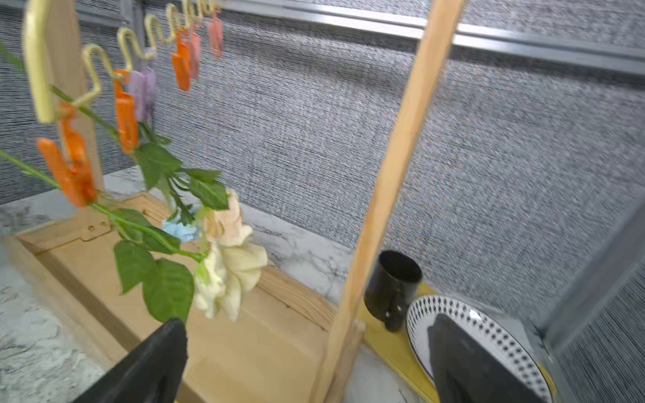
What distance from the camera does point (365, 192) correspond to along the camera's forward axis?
1.953 ft

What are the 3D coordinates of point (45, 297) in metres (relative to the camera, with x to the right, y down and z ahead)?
(-0.412, 0.133, 0.346)

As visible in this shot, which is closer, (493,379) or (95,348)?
(493,379)

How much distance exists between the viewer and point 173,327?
8.6 cm

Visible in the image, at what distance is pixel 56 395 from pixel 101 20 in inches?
30.74

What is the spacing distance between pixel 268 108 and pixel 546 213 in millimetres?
613

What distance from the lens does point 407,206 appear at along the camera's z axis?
0.57 meters

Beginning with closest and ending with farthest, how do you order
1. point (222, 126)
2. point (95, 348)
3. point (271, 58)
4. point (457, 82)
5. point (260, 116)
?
point (95, 348) < point (457, 82) < point (271, 58) < point (260, 116) < point (222, 126)

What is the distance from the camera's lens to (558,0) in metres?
0.38

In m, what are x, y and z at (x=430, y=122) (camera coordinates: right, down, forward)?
(0.212, -0.147, 0.503)

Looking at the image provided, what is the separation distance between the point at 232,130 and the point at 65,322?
510mm

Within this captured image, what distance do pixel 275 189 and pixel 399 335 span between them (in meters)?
0.43

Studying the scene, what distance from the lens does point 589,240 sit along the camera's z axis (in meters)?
0.46

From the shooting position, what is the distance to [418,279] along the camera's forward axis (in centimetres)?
45.0

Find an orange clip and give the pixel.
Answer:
[75, 170]

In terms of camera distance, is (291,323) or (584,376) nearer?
(291,323)

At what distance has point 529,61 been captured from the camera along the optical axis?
41.8 centimetres

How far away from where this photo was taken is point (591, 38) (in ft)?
1.25
